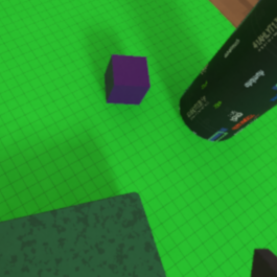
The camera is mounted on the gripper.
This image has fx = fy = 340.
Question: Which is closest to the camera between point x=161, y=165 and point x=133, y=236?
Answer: Point x=133, y=236

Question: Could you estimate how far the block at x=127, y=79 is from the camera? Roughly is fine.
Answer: 26 centimetres

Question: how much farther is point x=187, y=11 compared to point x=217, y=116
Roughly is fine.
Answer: 9 centimetres

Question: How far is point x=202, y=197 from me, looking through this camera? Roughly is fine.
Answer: 27 centimetres

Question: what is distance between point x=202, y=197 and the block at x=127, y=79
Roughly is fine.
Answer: 10 centimetres

